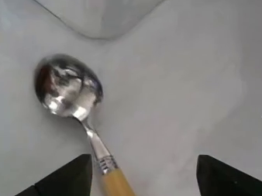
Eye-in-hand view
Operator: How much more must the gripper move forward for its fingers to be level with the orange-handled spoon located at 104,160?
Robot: 0.040 m
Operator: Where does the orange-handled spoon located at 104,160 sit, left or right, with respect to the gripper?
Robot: left
